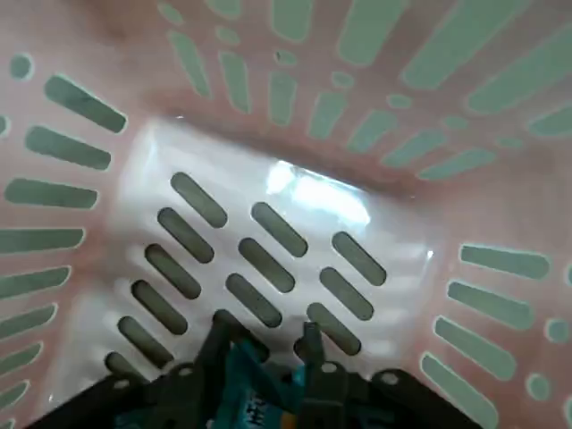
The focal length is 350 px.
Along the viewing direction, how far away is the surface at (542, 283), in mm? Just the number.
107

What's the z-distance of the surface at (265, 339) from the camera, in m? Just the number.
0.167

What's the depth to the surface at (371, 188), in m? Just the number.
0.167

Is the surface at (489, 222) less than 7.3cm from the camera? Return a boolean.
false

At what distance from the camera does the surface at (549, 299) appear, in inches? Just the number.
4.0

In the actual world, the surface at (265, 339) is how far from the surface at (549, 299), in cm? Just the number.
11.5

